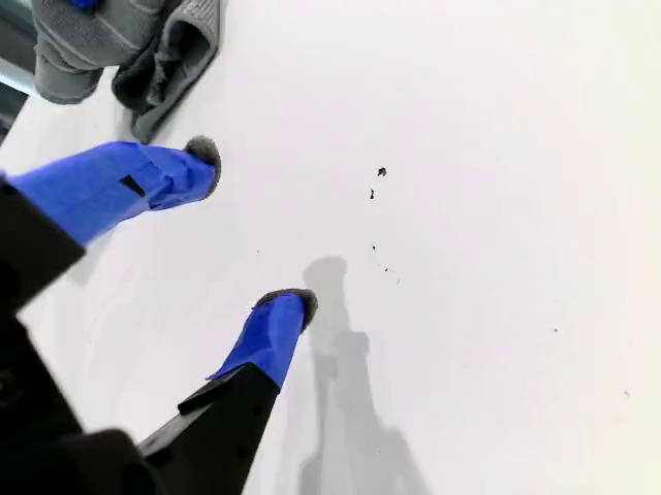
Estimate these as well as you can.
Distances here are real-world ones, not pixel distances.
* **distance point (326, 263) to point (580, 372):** 82 millimeters.
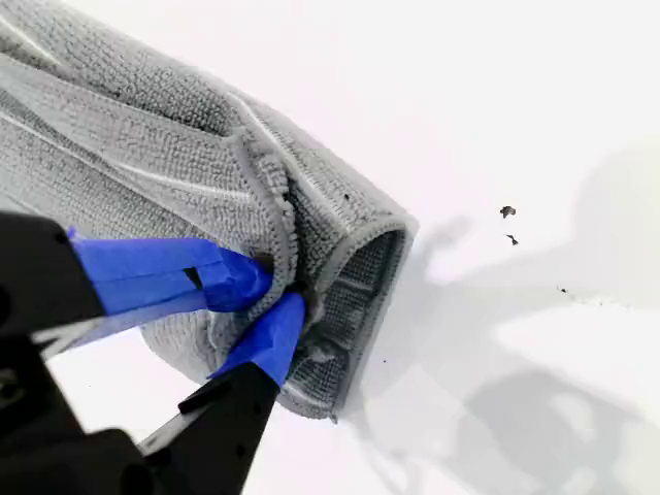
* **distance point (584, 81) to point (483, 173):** 34 millimeters.
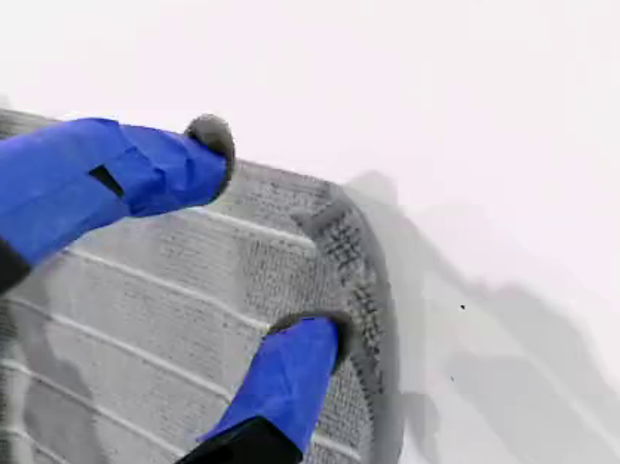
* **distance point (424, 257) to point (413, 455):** 49 millimeters.
